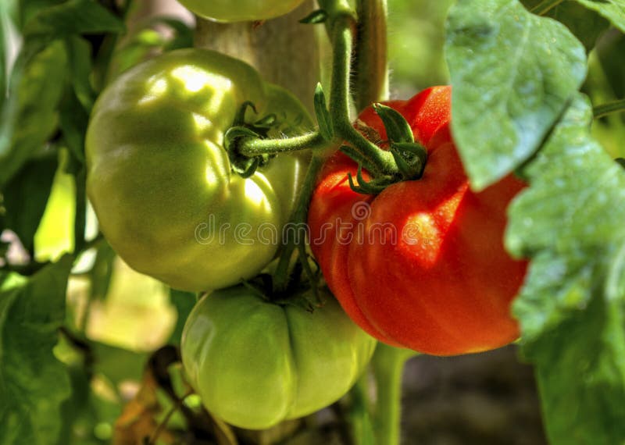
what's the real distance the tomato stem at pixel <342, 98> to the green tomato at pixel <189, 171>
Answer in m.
~0.056 metres
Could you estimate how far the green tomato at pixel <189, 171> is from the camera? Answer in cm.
~37.1 centimetres
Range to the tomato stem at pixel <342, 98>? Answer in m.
~0.358 metres
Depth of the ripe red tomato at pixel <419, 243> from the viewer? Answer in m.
~0.340 metres
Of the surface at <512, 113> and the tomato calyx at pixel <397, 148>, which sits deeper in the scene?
The tomato calyx at pixel <397, 148>
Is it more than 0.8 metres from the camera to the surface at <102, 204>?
No
